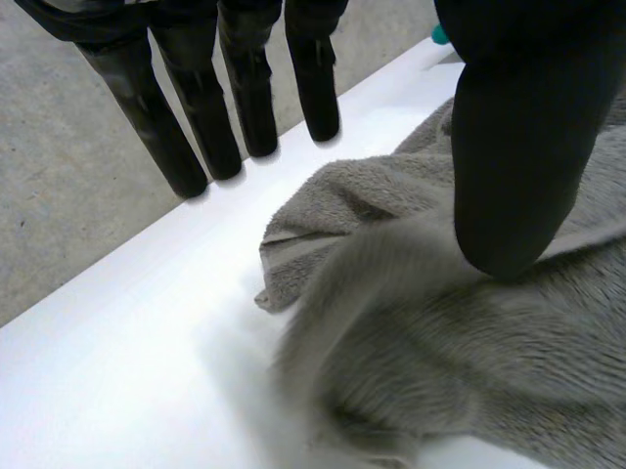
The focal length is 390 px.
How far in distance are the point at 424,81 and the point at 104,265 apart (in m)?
0.551

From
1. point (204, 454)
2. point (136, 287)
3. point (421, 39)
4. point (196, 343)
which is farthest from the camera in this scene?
point (421, 39)

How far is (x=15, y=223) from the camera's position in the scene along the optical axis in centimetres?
50.7

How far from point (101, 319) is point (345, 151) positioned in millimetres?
353

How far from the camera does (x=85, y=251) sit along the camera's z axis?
22.08 inches

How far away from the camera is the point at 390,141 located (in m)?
0.465

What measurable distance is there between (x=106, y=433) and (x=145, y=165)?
0.407 metres

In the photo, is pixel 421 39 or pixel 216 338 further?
pixel 421 39

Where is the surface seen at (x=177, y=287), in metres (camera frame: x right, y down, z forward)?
(-0.146, 0.054, 0.409)

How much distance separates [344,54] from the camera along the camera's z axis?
2.426ft

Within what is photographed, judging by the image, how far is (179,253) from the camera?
47.4cm

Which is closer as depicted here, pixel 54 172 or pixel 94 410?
pixel 94 410

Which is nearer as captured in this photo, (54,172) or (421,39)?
(54,172)

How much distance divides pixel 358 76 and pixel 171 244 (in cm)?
50.5

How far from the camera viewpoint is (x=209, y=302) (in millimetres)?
363

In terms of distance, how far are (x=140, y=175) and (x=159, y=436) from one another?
1.394 ft

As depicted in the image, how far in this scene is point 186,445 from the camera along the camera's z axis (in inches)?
9.69

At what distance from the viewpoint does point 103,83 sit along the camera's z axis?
1.730 feet

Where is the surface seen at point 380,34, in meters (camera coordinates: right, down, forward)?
(0.134, -0.414, 0.776)

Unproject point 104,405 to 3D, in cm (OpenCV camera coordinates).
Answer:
(-17.1, 13.7, 31.0)

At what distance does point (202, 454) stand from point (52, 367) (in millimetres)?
245

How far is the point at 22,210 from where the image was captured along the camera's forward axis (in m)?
0.509

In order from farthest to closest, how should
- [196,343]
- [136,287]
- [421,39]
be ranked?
[421,39], [136,287], [196,343]
